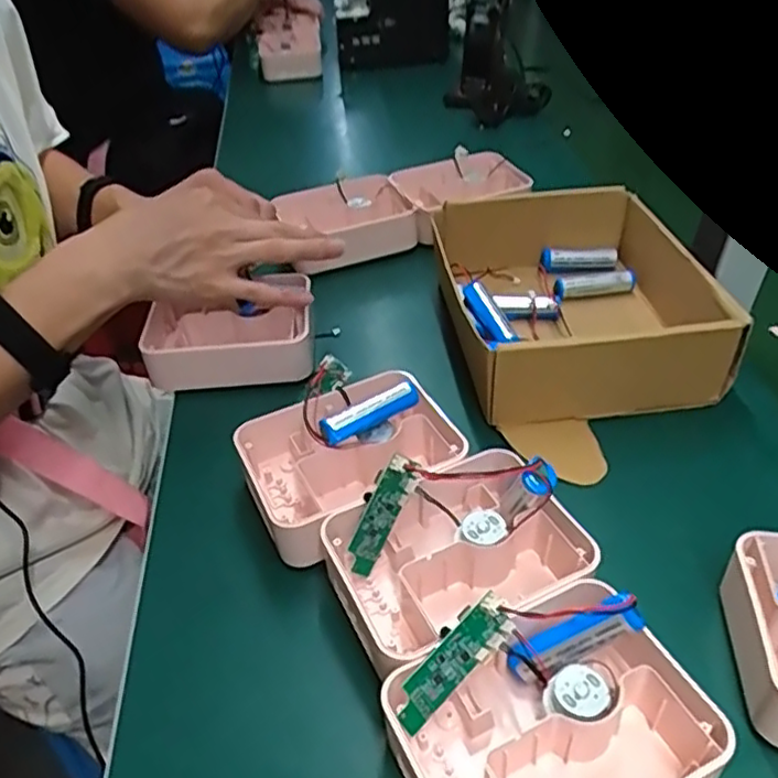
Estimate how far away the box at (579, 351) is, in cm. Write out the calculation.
Opposite edges: (452, 324), (753, 324)
Actual size ≈ 24.9 cm
Apparent size = 753 - 452 = 301 px
Focal length ≈ 700 px
Depth = focal length × actual size / apparent size = 700 × 24.9 / 301 = 57.9 cm
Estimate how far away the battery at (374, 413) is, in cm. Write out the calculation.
Opposite edges: (322, 436), (418, 392)
Actual size ≈ 6.8 cm
Apparent size = √((418 - 322)² + (436 - 392)²) = 106 px
Depth = focal length × actual size / apparent size = 700 × 6.8 / 106 = 44.9 cm
